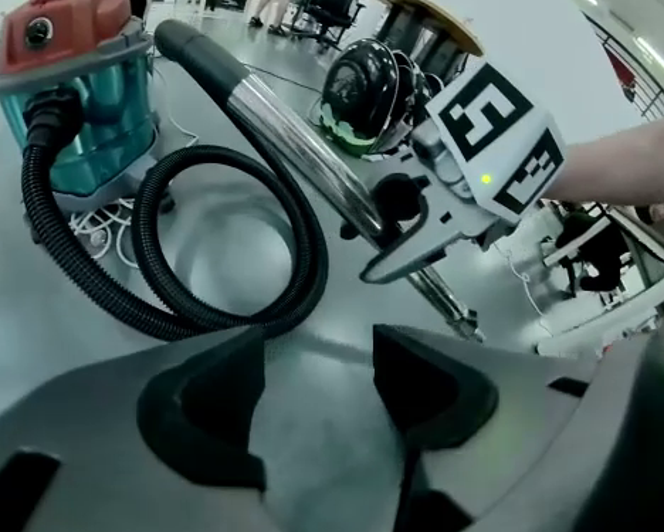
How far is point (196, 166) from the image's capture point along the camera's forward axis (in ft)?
1.606

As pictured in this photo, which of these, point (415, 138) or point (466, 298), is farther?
point (466, 298)

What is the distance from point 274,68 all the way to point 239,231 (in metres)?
1.290

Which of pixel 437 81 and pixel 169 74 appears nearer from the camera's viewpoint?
pixel 169 74

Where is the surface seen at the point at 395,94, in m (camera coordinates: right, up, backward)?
(0.221, 0.554, -0.554)

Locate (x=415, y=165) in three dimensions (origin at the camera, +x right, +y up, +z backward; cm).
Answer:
(7.5, 8.7, -17.0)

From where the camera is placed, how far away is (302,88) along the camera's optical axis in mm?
969

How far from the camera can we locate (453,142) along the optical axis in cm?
11.4

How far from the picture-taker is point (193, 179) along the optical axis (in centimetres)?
47.2

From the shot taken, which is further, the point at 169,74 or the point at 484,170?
the point at 169,74

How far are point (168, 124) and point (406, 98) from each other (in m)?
0.888

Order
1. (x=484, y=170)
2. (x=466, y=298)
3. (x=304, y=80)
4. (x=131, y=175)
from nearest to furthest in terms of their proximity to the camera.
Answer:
(x=484, y=170) < (x=131, y=175) < (x=466, y=298) < (x=304, y=80)

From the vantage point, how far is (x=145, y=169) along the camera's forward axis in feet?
1.043

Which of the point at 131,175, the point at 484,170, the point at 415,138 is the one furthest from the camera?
the point at 131,175

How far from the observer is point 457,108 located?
0.349ft

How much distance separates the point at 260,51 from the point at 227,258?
1745 millimetres

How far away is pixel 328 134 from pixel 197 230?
664mm

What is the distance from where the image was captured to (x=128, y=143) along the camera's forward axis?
26.9cm

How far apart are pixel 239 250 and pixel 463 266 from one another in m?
0.815

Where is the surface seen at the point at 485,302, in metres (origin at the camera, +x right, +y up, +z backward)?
(0.601, -0.164, -0.764)

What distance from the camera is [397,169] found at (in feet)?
0.603

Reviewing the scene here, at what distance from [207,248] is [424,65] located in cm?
194.0

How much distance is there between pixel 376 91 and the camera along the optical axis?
1.803 ft
